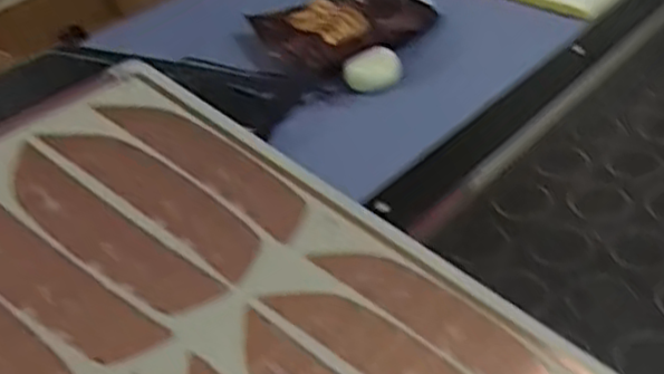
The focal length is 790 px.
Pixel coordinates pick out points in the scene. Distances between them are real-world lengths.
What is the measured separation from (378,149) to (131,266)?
0.266 m

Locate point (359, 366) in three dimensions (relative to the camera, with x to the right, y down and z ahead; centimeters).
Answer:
(1.2, 8.0, 34.8)

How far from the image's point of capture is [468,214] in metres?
0.518

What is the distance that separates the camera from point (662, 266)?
1.531ft

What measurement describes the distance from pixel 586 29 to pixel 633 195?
257 millimetres

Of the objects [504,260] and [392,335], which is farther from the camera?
[504,260]

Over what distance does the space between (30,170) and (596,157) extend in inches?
14.57

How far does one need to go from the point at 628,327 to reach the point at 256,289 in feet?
0.701

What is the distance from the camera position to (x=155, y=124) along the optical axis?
437mm

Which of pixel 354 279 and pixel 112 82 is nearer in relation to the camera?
pixel 354 279

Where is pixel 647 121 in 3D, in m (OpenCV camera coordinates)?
(0.241, -0.051, 0.587)

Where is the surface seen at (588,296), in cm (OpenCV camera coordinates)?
(15.2, 6.5, 45.4)

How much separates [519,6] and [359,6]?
15.2cm

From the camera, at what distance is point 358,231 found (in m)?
0.403

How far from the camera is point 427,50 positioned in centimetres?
71.8

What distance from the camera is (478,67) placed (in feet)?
2.187

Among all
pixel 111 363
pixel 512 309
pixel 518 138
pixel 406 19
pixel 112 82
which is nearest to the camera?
pixel 111 363

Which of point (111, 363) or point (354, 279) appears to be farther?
point (354, 279)

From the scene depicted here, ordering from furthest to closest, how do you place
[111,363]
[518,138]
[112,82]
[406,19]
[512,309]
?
[406,19], [518,138], [112,82], [512,309], [111,363]

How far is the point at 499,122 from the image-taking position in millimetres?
602

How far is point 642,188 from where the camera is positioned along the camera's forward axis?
52.6 centimetres

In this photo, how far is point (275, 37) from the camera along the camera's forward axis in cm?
77.4

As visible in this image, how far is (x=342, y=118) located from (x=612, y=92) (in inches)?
8.56
